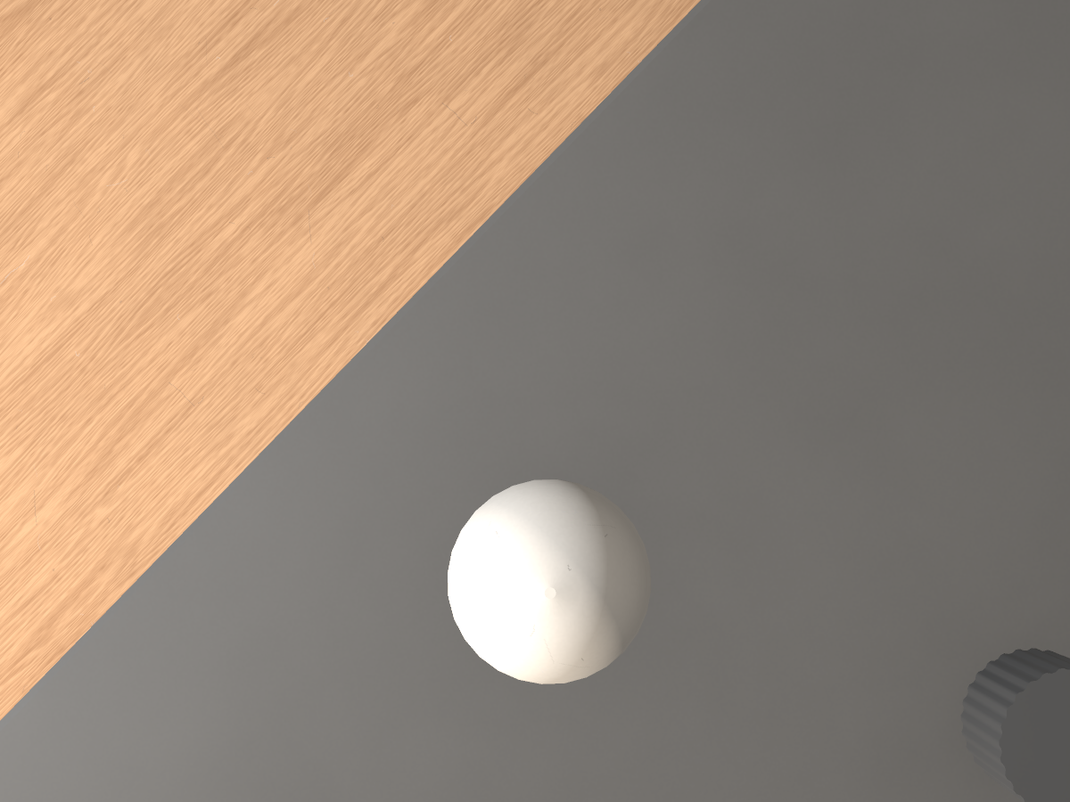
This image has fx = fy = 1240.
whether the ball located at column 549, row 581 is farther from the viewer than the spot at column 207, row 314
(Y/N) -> N
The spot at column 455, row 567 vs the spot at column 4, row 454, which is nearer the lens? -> the spot at column 455, row 567
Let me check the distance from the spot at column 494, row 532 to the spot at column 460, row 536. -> around 0.013 m
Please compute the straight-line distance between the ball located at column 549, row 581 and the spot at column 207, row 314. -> around 0.887 m
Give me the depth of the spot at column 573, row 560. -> around 0.243 m
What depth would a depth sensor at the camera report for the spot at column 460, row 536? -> around 0.259 m
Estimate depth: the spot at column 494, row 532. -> around 0.248 m
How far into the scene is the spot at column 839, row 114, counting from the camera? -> around 0.287 m
